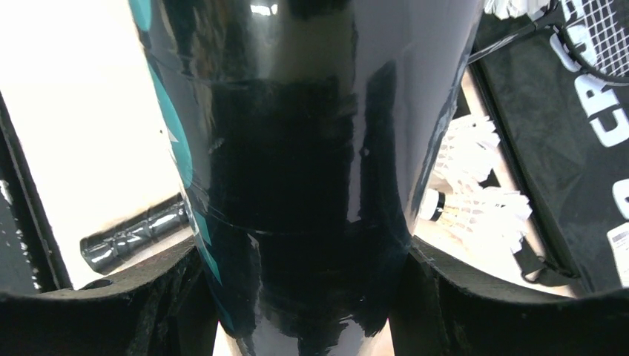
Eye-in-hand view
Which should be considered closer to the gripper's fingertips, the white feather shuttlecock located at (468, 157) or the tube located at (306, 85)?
tube
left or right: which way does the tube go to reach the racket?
right
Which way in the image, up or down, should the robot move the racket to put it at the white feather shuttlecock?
down
